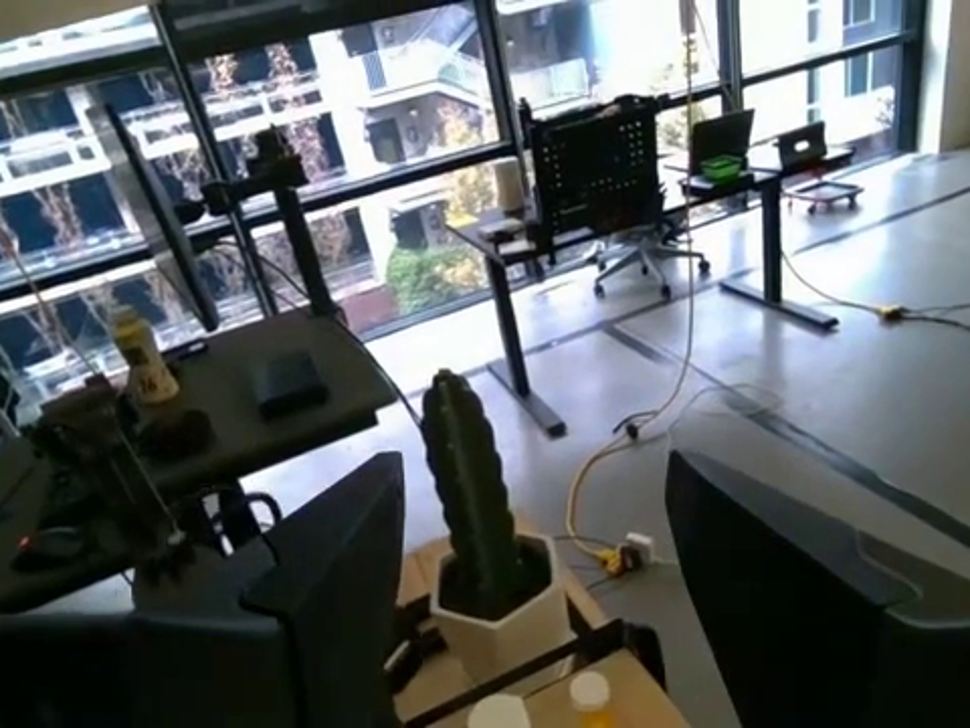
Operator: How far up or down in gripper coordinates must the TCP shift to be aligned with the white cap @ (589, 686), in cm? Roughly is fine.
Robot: 31 down
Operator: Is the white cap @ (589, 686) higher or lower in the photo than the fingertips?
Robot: lower
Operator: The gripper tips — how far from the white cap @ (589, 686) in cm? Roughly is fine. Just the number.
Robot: 40
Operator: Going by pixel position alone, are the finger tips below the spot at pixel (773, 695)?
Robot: no
